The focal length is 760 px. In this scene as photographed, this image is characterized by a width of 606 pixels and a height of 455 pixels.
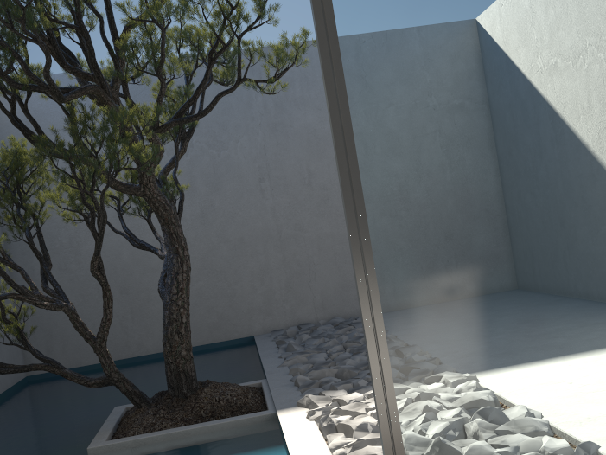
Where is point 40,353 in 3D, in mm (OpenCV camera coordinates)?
(-1586, 760, 4643)

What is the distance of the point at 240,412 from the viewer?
166 inches

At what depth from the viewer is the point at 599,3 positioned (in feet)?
5.43

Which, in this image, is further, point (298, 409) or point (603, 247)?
point (298, 409)

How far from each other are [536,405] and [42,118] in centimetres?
650

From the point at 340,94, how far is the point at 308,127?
5960 mm

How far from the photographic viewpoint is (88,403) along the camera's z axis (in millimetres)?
5513

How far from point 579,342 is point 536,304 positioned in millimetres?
127

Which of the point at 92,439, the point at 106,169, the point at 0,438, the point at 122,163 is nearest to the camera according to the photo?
the point at 122,163

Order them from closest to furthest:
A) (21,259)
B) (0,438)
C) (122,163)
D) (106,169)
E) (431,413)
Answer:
(431,413)
(122,163)
(106,169)
(0,438)
(21,259)

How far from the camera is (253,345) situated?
709 centimetres

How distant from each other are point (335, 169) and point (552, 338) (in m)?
5.95

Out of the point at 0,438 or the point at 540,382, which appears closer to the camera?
the point at 540,382

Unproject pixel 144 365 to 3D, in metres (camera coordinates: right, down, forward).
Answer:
(-1.44, 1.25, 6.96)

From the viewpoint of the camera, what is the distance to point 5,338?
674cm

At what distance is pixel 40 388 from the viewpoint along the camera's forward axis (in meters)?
6.60

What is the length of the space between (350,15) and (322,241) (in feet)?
19.4

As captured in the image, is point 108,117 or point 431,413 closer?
point 431,413

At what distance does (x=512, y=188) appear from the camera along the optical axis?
1626 millimetres

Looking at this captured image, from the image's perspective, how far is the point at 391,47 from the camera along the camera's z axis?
1605mm

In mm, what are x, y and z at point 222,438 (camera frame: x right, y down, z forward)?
(-409, 1078, 3888)

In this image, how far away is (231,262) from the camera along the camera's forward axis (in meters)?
7.40

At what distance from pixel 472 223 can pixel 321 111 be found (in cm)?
601
